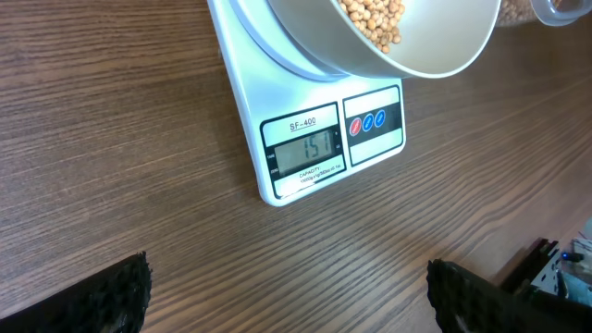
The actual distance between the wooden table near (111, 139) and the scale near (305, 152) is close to 12 cm.
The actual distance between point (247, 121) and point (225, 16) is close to 6 cm.
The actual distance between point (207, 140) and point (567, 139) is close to 64 cm.
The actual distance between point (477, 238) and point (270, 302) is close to 30 cm.
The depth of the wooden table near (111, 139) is 17 cm.
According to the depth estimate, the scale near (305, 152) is 21 cm from the camera.
